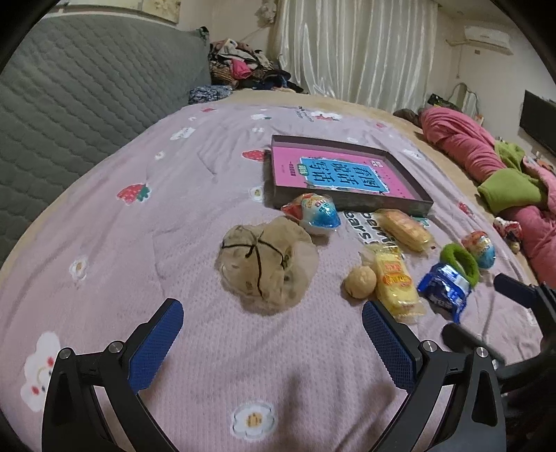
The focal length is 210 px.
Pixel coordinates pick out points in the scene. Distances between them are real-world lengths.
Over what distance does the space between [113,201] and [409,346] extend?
15.49 inches

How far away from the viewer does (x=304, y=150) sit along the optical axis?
1.553 ft

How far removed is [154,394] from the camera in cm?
11.8

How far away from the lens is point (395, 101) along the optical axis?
7.142 ft

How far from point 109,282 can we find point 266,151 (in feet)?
1.314

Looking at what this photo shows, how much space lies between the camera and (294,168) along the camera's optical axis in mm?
404

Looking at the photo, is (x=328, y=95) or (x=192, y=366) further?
(x=328, y=95)

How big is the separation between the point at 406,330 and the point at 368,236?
0.733 feet

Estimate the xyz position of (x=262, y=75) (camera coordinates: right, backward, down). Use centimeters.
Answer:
(-10.2, -148.1, -141.5)

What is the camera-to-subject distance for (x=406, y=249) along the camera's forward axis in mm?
258

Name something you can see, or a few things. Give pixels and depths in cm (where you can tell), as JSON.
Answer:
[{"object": "shallow box", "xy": [347, 173], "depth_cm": 41.1}, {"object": "small round walnut-like ball", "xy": [361, 282], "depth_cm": 20.2}, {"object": "beige net pouch", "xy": [267, 264]}, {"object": "bed blanket", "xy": [208, 347], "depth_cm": 15.7}]

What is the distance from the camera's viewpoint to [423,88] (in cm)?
195.6

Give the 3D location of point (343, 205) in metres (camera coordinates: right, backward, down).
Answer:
(0.109, -0.323, -0.051)

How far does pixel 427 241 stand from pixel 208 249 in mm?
283

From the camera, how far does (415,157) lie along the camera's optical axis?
55.8 cm

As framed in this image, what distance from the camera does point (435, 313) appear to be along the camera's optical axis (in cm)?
18.3

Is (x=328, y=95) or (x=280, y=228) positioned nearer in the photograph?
(x=280, y=228)

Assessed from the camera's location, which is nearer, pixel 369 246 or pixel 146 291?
pixel 146 291
